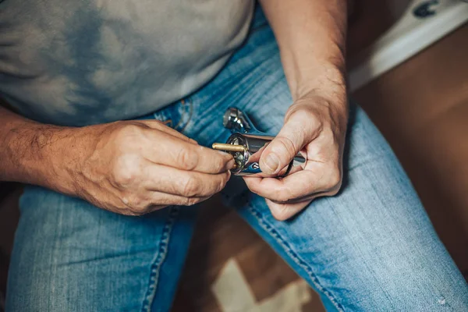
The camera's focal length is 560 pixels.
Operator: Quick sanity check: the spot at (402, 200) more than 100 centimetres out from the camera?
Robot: No
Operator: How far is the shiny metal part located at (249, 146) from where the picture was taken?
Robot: Approximately 50.2 centimetres.
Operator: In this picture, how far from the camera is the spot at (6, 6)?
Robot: It's 51.0 centimetres away.
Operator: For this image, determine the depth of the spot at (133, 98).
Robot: The camera is 58.5 centimetres from the spot at (133, 98).
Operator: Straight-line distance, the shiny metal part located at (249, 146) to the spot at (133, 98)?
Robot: About 15.4 centimetres, straight-line.
